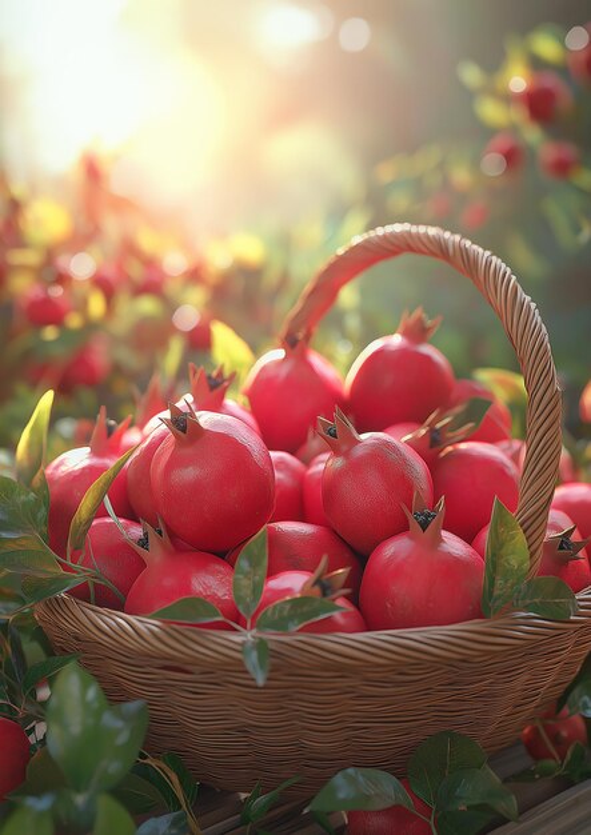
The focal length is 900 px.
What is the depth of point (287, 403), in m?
0.783
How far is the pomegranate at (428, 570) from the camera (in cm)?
55.9
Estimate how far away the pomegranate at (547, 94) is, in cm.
134.9
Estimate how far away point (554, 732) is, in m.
0.721
